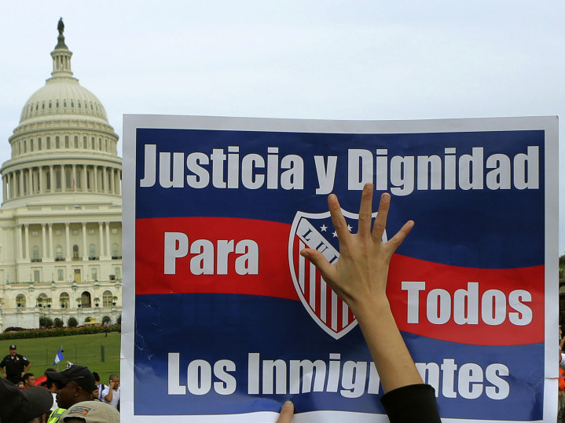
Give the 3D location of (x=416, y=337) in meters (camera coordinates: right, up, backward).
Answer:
(0.34, -0.31, -1.87)

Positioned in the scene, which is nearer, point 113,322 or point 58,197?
point 113,322

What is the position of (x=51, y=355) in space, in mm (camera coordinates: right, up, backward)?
(-8820, -5490, -28496)

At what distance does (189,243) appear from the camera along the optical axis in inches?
74.9

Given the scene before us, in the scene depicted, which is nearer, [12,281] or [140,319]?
[140,319]

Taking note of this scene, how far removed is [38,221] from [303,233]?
7752 centimetres

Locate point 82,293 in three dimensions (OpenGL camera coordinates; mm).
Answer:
(-17670, -7206, -65836)

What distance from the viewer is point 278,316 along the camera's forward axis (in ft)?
6.15

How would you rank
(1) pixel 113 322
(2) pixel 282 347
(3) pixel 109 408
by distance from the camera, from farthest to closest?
(1) pixel 113 322 → (3) pixel 109 408 → (2) pixel 282 347

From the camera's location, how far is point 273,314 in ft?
6.15

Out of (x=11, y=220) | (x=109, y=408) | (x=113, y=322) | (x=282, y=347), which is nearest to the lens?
(x=282, y=347)

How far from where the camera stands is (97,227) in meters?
76.9

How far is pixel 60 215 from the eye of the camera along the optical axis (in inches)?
2980

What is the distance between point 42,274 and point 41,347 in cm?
4394

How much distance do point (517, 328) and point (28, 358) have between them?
27.7m

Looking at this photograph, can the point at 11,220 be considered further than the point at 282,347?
Yes

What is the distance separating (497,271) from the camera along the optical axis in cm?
189

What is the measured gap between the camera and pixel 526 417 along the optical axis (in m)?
1.83

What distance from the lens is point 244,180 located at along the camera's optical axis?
190 cm

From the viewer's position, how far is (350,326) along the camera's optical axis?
1.85 metres

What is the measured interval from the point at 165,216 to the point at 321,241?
40cm

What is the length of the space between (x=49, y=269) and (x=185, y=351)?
76787 millimetres

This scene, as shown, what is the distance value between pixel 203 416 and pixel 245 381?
0.44 feet
